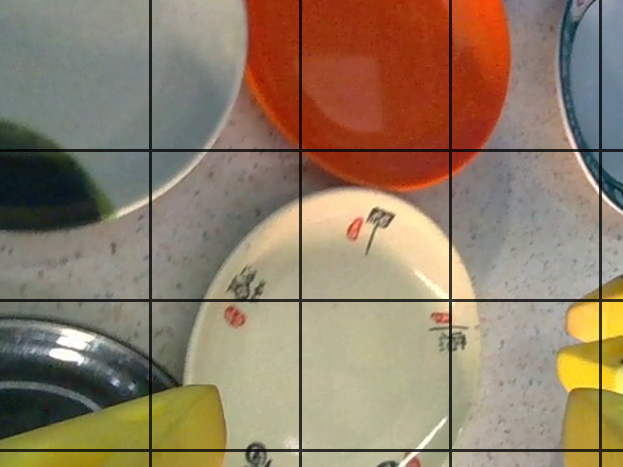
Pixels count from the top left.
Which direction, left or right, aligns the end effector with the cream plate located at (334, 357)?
left

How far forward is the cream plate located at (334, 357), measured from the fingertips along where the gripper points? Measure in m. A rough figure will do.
0.13 m

